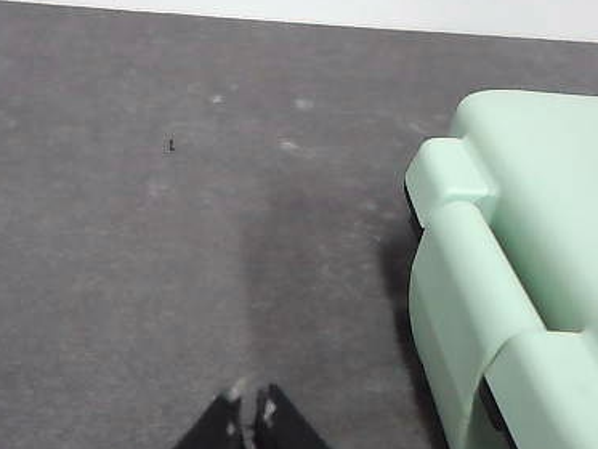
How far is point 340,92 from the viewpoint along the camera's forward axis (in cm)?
57.4

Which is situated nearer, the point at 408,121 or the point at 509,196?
the point at 509,196

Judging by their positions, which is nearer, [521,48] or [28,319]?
[28,319]

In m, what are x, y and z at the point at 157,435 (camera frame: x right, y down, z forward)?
(-0.054, 0.080, 0.273)

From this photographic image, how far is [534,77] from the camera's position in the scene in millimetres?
644

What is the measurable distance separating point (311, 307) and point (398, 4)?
17.89 inches

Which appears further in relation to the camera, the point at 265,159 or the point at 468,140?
the point at 265,159

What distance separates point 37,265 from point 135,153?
0.417 ft

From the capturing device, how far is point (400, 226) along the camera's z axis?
416mm

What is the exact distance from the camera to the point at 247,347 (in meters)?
0.319

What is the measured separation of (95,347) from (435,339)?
0.142 m

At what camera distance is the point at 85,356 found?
0.301m

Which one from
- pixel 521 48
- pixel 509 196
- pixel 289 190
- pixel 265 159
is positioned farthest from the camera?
pixel 521 48

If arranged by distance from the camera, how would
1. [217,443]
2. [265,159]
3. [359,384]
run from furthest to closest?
[265,159] → [359,384] → [217,443]

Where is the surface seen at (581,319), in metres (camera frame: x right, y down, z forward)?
(0.082, 0.028, 0.220)

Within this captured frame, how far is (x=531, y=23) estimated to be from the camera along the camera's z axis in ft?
2.425

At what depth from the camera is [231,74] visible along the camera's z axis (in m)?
0.582

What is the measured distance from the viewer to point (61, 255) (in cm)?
35.7

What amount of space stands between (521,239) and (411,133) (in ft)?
0.878

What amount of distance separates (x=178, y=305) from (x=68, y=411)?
0.252ft

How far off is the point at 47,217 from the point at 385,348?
7.57 inches

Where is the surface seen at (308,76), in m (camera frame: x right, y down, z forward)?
(0.008, -0.121, 0.598)

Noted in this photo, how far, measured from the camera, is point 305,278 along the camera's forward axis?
0.366 metres
